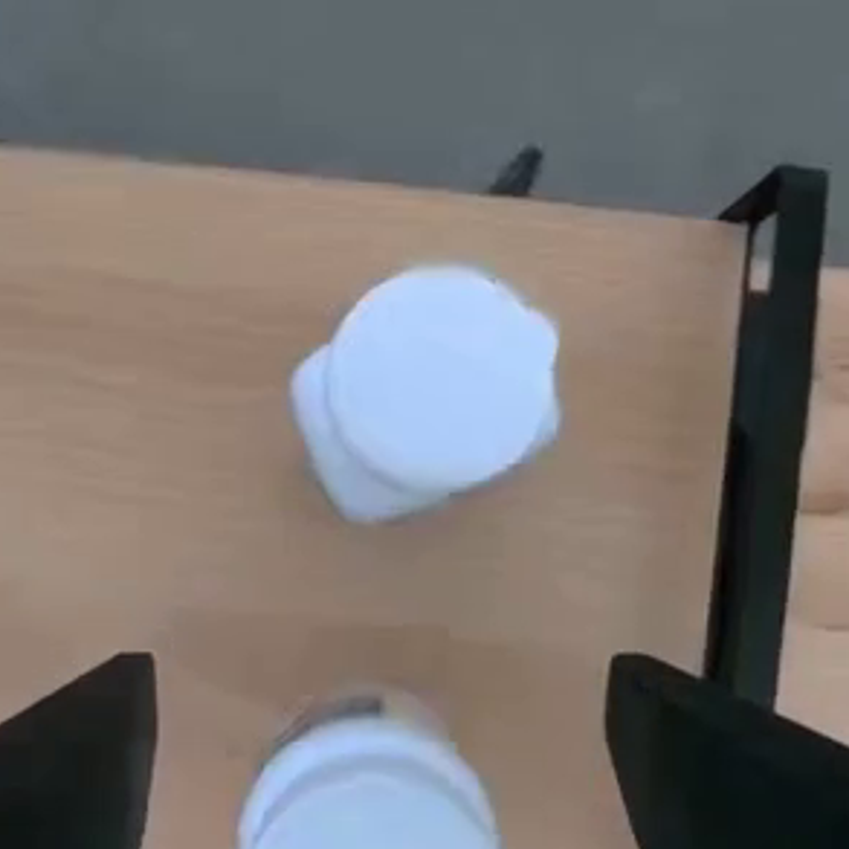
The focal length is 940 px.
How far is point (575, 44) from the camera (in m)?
1.261
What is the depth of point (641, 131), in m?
1.252
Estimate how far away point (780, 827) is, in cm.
7.4
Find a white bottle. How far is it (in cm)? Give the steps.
Position in the image: (421, 392)
Endpoints: (378, 285), (477, 484)
Size in pixels = √((477 - 378)² + (484 - 285)²) = 222 px
True size ≈ 3.8 cm
Depth = focal length · true size / size in pixels = 940 · 3.8 / 222 = 16.1 cm
